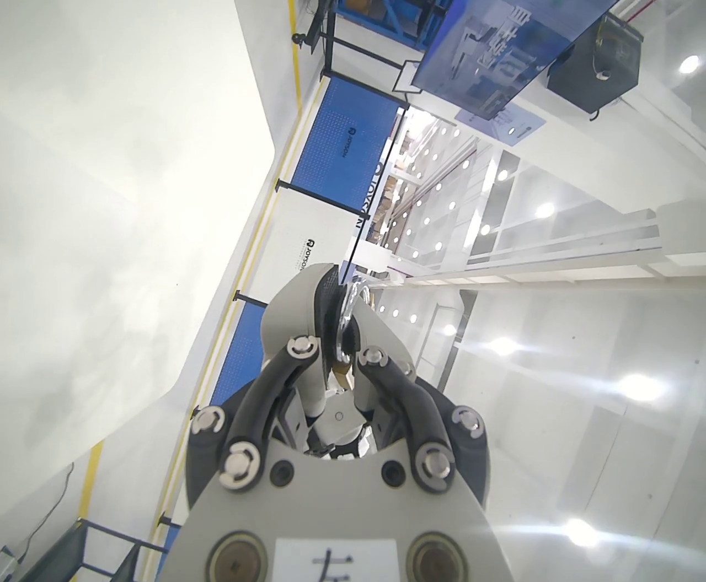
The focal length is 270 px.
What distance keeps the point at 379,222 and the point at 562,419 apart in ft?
26.658

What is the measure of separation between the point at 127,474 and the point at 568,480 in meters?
7.987

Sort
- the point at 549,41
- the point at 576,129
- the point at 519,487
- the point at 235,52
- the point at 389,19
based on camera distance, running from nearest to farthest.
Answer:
the point at 235,52
the point at 549,41
the point at 389,19
the point at 576,129
the point at 519,487

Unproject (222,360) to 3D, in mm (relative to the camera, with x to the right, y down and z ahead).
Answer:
(-1458, 822, 3139)

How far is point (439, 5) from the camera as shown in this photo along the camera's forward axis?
177.6 cm

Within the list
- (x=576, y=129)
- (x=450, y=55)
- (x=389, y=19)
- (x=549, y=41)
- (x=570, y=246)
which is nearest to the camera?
(x=549, y=41)

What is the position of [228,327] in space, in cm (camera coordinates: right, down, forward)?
(-136.7, 41.8, 311.0)

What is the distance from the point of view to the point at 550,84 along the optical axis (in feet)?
8.379

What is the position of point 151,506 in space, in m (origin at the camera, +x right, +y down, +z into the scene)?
(-2.166, 2.427, 2.771)

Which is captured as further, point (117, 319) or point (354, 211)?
point (354, 211)

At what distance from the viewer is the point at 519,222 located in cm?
691.9

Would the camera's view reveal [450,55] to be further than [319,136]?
No

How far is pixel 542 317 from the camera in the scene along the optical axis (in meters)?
7.212

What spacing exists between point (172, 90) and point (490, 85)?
273.4 cm

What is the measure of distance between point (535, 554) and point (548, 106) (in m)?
8.460

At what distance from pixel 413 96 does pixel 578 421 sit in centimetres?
757.0

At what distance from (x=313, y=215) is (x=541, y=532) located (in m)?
8.044

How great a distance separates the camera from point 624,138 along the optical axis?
2744 millimetres

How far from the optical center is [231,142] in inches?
15.34

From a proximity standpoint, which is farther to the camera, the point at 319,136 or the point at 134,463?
the point at 319,136

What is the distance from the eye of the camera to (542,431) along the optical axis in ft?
20.540

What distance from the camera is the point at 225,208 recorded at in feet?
1.529

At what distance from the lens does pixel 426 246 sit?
9.542 meters
